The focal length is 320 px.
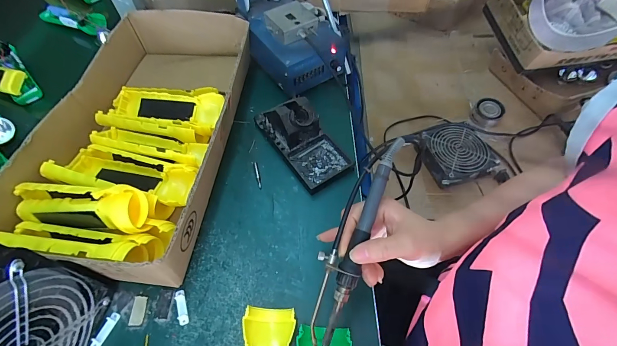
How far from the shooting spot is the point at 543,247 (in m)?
0.205

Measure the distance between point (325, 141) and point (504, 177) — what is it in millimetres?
409

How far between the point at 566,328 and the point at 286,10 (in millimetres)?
515

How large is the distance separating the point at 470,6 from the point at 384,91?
0.582 m

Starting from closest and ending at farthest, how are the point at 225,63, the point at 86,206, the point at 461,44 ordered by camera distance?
the point at 86,206
the point at 225,63
the point at 461,44

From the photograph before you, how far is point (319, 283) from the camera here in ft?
1.189

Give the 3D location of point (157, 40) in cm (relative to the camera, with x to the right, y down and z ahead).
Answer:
(-27.8, -24.5, 58.3)

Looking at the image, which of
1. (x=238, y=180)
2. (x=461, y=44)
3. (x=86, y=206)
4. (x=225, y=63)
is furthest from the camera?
(x=461, y=44)

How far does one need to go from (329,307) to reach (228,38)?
47.2cm

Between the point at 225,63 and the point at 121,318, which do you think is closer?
the point at 121,318

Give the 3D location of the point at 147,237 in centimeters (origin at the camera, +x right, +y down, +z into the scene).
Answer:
(-17.7, 7.1, 34.7)

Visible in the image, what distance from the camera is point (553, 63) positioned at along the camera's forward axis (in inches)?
27.59

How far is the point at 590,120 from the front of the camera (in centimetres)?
30.4

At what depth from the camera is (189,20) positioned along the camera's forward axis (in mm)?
547

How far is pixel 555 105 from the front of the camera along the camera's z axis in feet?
2.285

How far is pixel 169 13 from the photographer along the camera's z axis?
21.35 inches

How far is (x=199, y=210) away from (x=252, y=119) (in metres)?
0.190

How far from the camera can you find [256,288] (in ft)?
1.191

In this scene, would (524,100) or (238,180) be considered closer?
(238,180)

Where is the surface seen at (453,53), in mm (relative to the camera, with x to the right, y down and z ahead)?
(399, -329, 866)

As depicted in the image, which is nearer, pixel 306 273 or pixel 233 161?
pixel 306 273

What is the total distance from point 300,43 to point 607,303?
1.486ft

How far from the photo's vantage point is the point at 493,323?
8.07 inches
